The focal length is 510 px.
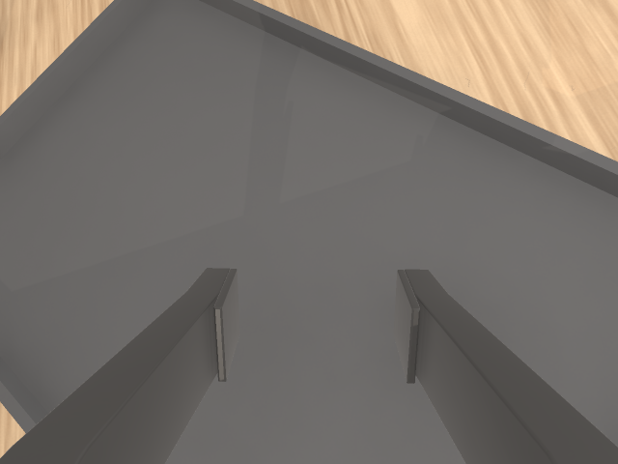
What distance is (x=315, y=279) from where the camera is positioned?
17.7 centimetres

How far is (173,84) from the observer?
0.23 metres

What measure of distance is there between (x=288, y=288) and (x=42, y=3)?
223 millimetres

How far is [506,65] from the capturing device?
19.7 cm

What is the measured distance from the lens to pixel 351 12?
0.740 feet

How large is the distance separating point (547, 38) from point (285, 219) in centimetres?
12.4

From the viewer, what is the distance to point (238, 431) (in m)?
0.16

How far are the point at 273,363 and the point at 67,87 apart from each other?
0.554 feet

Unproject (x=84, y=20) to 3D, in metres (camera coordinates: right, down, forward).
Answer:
(-0.116, -0.109, 0.265)

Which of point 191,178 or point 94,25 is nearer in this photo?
point 191,178

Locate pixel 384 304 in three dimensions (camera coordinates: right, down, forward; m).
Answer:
(0.025, 0.024, 0.168)

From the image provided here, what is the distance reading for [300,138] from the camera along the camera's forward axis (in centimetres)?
20.2

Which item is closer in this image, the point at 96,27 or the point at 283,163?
the point at 283,163

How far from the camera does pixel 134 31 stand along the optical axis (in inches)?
9.77

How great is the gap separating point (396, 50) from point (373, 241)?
0.09 m

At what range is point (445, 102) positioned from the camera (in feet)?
0.60
